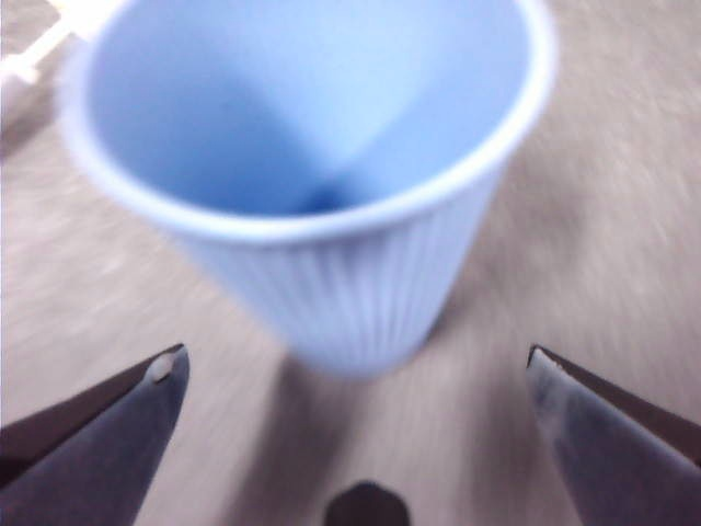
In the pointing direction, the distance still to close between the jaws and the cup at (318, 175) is 0.027 metres.
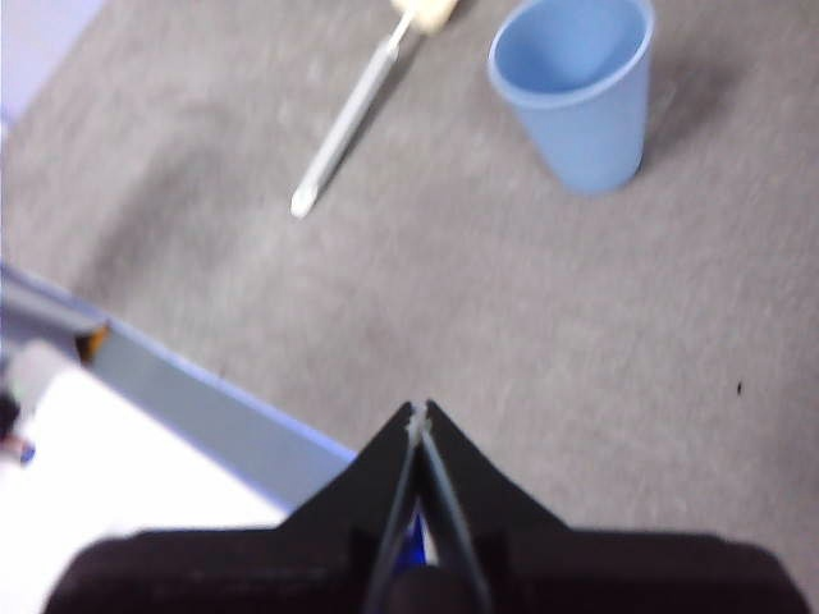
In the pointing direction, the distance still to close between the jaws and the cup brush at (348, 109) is 0.400 metres.
